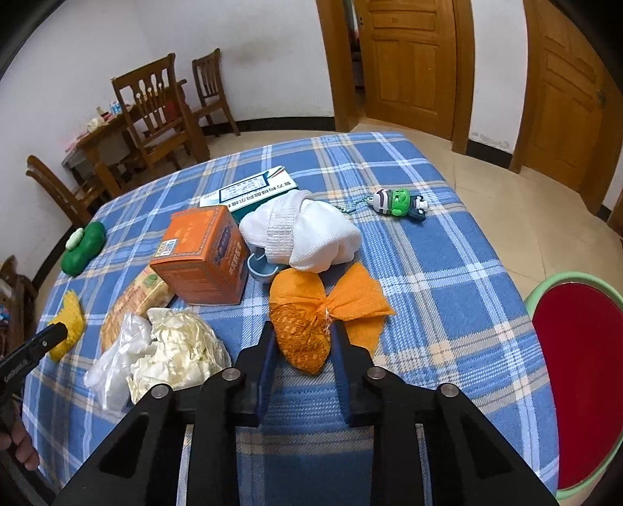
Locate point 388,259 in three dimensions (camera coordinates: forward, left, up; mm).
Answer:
(154, -55, 5)

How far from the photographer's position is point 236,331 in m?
0.140

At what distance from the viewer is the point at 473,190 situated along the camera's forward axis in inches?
40.24

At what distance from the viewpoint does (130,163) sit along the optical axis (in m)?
1.106

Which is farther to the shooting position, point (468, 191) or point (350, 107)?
point (350, 107)

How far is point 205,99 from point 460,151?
7.488 feet

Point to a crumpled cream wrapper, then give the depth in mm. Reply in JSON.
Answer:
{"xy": [179, 350], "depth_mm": 95}

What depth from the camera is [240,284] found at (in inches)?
5.96

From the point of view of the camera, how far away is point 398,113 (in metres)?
1.554

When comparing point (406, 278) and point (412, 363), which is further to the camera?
point (406, 278)

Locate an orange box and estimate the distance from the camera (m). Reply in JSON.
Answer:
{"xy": [203, 256], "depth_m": 0.116}

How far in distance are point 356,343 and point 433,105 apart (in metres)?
1.938

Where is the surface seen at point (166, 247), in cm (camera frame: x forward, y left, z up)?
(12.5, 8.3, 1.1)

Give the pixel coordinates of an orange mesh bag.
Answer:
(307, 327)

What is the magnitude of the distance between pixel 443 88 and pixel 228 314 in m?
1.911

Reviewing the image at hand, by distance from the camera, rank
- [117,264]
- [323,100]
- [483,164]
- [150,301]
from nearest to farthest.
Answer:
[150,301], [117,264], [483,164], [323,100]

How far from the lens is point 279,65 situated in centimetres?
135.6

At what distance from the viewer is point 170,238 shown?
0.129 metres

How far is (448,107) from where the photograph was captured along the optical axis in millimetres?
1214

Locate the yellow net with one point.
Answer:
(67,323)

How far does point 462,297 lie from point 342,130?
186.3 cm
